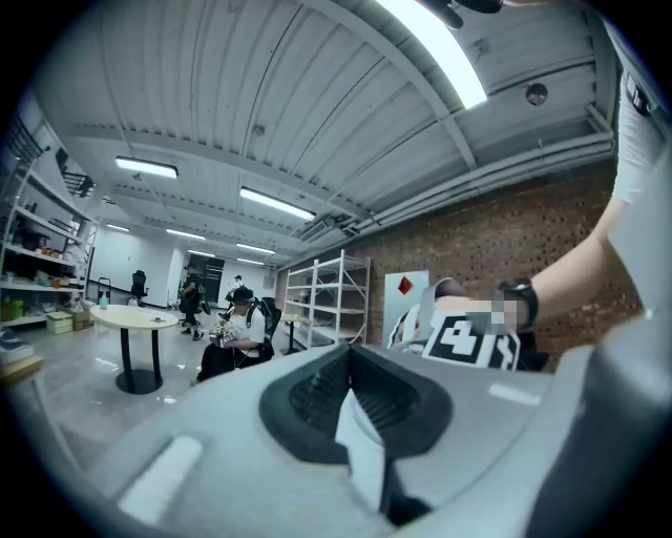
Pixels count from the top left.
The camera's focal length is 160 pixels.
Operator: Out of point <471, 206> and point <349, 287>, which is closer in?
Robot: point <471, 206>
Operator: Compute the norm of the vector from point <349, 287> to point <469, 286>. Answer in feet. A rough figure will do. Leave out the unit.
Robot: 6
Operator: Would you say point <414, 133> sits under 2 feet away from the camera?
Robot: no
Operator: ok so point <244, 191> and point <204, 259>, which one is further away from the camera in this shot
Robot: point <204, 259>
Operator: Which of point <372, 216> and point <469, 286> is at the front, depth-wise?
Robot: point <469, 286>
Operator: Kindly provide the distance between point <414, 133> and point <471, 206>. Answer in feet. A rough figure will do. Leave out the unit.
Robot: 4
